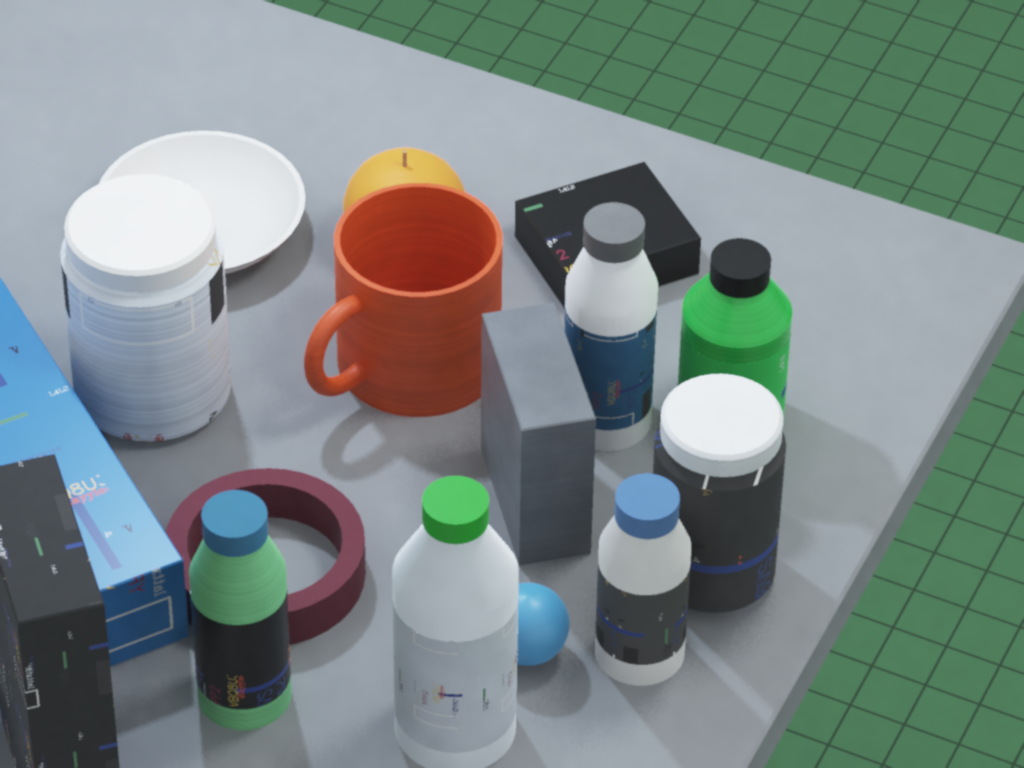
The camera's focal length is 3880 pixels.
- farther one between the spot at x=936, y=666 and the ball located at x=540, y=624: the spot at x=936, y=666
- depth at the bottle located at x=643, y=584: 1.81 m
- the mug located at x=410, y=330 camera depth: 1.95 m
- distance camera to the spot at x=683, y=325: 1.94 m
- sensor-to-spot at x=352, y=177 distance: 2.05 m
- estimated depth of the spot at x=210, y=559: 1.78 m
